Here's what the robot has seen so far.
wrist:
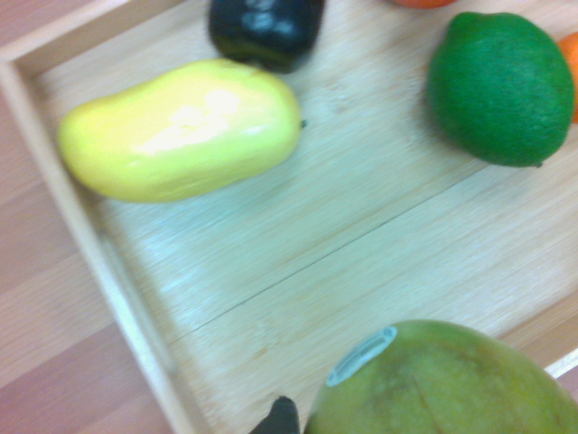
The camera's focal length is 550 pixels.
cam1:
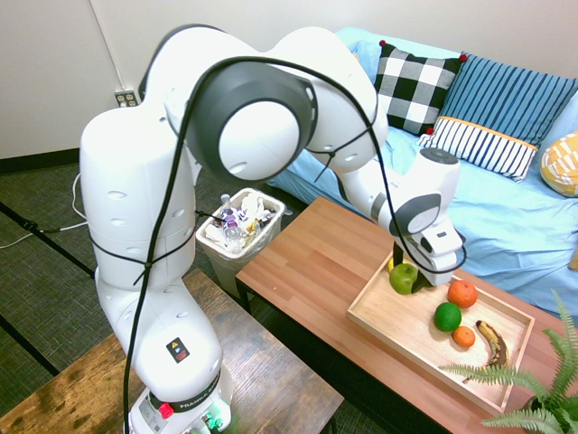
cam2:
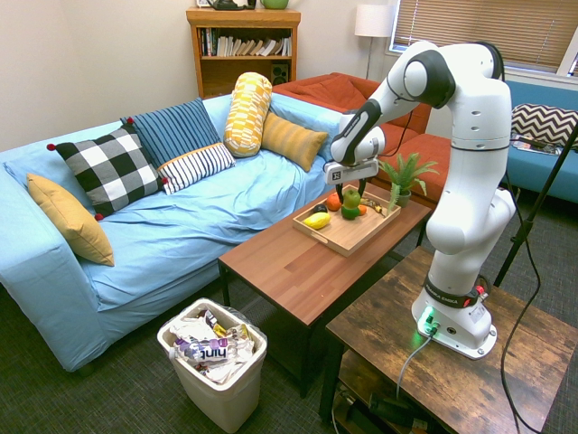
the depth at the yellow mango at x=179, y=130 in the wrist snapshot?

24.5 centimeters.

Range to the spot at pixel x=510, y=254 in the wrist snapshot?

30.8 centimeters.

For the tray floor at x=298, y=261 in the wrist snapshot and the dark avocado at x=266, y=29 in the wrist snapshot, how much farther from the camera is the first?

4.9 centimeters.

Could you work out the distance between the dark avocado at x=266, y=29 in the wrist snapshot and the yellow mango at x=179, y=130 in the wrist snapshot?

6.0 centimeters.

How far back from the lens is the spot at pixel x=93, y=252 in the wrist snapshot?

27.6 centimeters.

